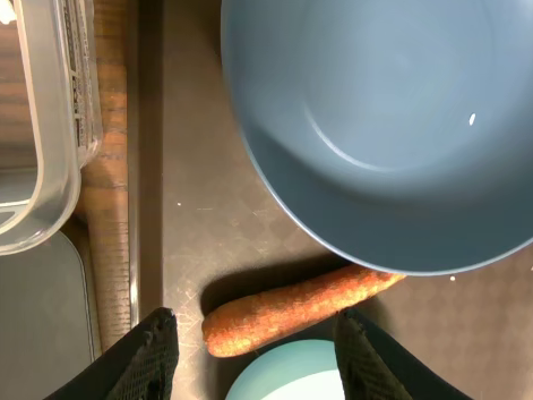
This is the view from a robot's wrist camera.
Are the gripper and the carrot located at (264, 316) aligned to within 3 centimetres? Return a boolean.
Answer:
false
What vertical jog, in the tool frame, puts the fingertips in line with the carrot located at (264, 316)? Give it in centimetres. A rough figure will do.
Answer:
6 centimetres down
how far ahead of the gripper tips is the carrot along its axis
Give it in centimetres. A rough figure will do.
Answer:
7 centimetres
